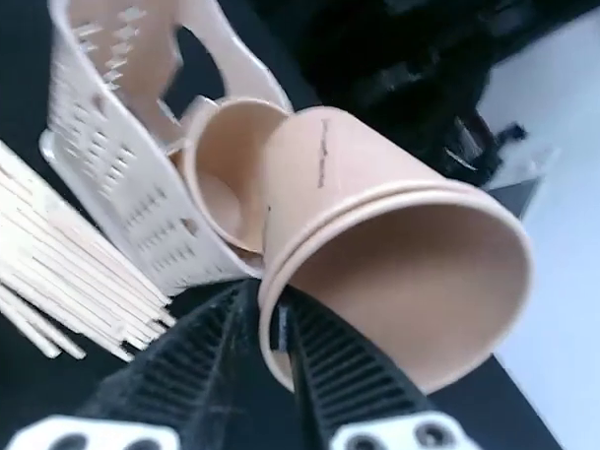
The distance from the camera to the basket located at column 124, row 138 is 20.1 cm.
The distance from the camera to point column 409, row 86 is 87.7 cm.
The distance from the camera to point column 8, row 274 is 27.9 cm.
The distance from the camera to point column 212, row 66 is 37.5 cm.
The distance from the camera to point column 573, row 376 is 63.4 cm.
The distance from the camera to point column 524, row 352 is 69.8 cm.
